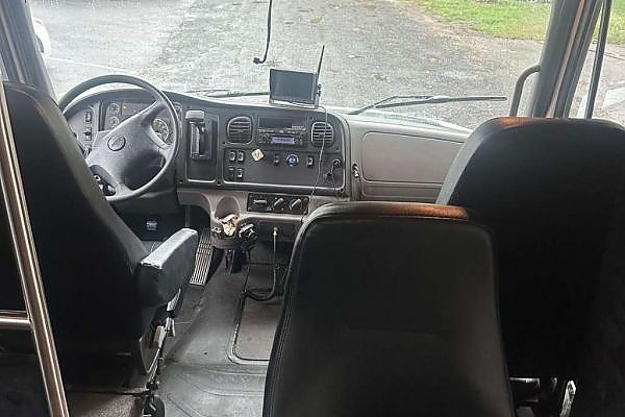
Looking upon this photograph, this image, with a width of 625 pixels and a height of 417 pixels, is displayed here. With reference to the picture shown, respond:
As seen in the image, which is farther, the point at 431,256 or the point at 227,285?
the point at 227,285

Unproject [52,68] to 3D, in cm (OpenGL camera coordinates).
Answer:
(-96, 52, -230)

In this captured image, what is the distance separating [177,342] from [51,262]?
79 cm

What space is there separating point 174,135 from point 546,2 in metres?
1.32

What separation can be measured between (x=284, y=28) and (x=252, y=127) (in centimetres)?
39

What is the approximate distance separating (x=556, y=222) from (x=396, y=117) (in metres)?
1.15

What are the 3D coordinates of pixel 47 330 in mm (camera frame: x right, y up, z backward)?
(-459, -212, -1075)

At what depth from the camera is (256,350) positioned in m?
2.20

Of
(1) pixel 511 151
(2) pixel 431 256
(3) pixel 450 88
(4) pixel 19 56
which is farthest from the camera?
(3) pixel 450 88

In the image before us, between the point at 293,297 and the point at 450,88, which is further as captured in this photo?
the point at 450,88

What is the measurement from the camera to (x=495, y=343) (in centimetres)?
110

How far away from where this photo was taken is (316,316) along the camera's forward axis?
105 centimetres

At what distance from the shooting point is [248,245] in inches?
95.7

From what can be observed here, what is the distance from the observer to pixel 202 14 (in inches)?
90.7

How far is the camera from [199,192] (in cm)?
243

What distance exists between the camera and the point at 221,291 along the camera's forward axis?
2541 mm

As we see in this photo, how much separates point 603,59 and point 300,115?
1053 mm

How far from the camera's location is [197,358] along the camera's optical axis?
214 centimetres

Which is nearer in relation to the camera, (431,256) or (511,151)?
(431,256)

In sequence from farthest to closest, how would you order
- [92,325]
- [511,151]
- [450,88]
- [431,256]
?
1. [450,88]
2. [92,325]
3. [511,151]
4. [431,256]

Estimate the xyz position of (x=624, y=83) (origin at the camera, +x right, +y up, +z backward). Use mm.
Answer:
(955, 381, -1901)

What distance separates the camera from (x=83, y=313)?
5.39 ft

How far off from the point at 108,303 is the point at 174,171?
87 cm
